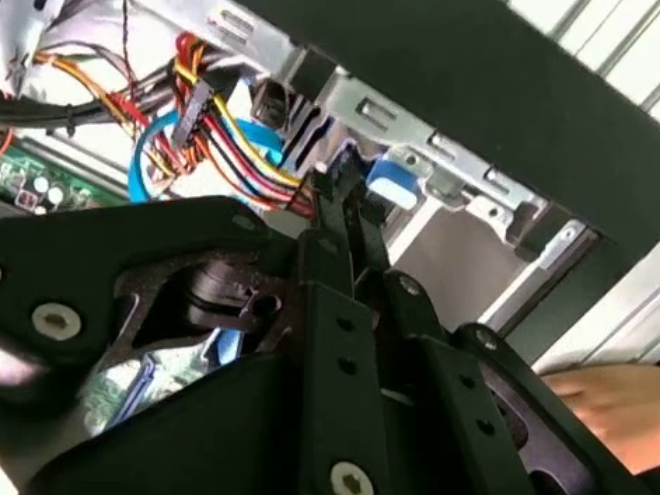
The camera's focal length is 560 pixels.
Give the depth of the surface at (x=365, y=488) relative to the camera. I need it in inches. Number only.
2.5
Give the depth of the surface at (x=273, y=119) relative to the camera. I need it in inches. Number only.
11.5
Give the depth of the surface at (x=24, y=105) relative to the camera. I need it in inches. Number only.
9.8
Give the depth of the surface at (x=611, y=211) relative to the camera. I need it in inches. Number only.
7.1
Give the depth of the surface at (x=330, y=44) relative to the camera. I need it in inches. Number only.
5.8
